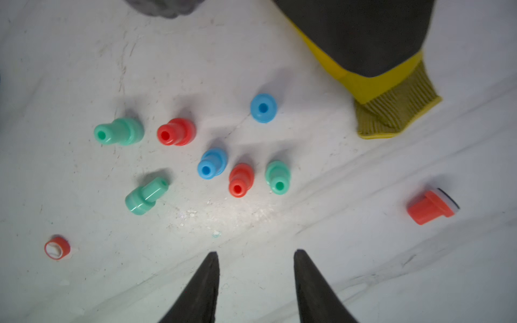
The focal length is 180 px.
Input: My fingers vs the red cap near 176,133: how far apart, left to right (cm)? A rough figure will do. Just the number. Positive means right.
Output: -7
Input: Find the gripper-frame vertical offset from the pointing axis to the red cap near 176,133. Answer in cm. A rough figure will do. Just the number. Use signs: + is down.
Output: -3
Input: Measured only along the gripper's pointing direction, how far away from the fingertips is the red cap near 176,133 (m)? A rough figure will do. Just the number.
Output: 0.09
